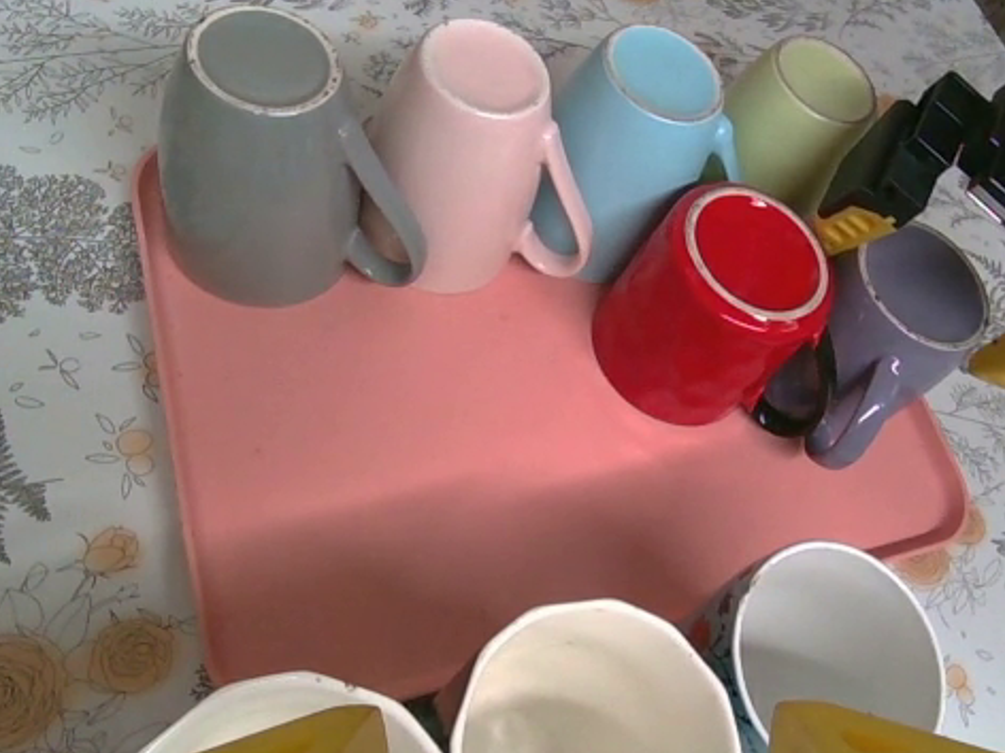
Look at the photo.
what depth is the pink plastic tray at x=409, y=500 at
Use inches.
13.8 in
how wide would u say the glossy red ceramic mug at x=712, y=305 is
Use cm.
8.1 cm
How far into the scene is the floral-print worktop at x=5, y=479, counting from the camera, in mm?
304 mm
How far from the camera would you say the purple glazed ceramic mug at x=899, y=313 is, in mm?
370 mm
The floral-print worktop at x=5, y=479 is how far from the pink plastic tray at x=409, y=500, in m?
0.149 m
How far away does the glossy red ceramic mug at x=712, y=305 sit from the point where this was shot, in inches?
13.4 in
